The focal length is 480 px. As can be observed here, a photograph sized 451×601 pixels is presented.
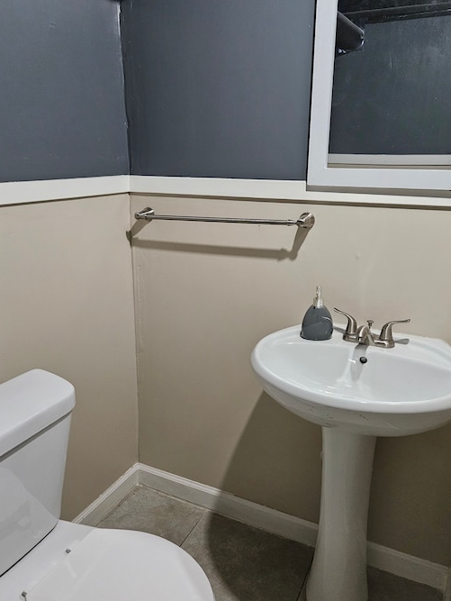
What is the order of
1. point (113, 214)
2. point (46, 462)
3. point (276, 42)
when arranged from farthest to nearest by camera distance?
point (113, 214) > point (276, 42) > point (46, 462)

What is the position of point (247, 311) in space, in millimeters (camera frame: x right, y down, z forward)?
(74, 37, 1647)

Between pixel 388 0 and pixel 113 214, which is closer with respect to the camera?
pixel 388 0

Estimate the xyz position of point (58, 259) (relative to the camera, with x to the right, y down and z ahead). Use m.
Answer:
(-0.52, -0.13, 1.47)

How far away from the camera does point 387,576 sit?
1627 mm

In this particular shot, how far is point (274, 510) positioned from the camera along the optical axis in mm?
1792

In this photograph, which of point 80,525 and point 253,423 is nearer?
point 80,525

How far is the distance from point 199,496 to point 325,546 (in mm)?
621

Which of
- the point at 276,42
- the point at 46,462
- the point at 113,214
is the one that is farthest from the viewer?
the point at 113,214

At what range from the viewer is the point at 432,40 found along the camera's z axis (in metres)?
1.23

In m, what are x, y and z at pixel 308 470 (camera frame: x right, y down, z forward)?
(0.29, 0.60, 1.69)

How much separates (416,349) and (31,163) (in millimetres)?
1206

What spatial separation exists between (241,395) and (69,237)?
80 centimetres

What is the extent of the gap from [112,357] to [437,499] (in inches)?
46.6

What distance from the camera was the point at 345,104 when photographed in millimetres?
1361

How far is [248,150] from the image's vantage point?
4.97ft

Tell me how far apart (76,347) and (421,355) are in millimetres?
1075

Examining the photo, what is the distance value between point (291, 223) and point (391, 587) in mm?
1232

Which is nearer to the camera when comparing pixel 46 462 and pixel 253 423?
pixel 46 462

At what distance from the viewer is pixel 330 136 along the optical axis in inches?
55.0

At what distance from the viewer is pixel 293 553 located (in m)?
1.72

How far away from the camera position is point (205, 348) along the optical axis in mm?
1754

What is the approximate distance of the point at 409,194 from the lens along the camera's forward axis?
134cm
